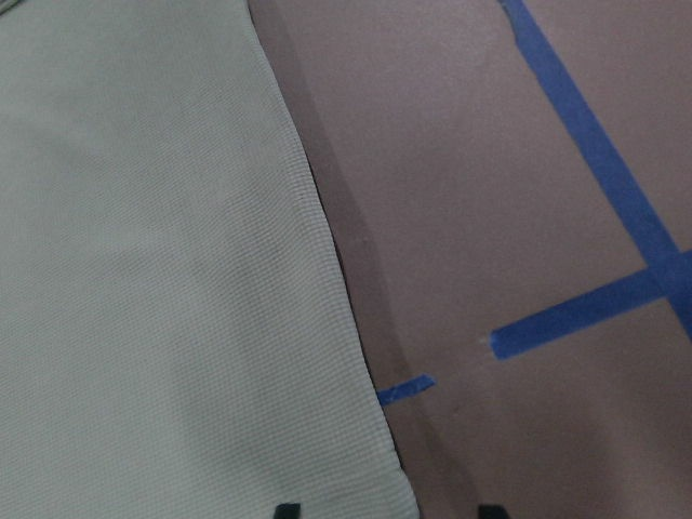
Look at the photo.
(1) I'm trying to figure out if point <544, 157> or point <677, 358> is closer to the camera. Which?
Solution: Point <677, 358>.
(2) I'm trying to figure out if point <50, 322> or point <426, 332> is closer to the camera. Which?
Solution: Point <426, 332>.
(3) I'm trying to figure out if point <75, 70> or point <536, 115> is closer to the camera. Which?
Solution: Point <536, 115>.
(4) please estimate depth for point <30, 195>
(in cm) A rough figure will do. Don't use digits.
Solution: Twenty-seven centimetres.
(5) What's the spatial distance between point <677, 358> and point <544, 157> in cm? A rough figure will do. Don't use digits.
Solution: Eight centimetres.
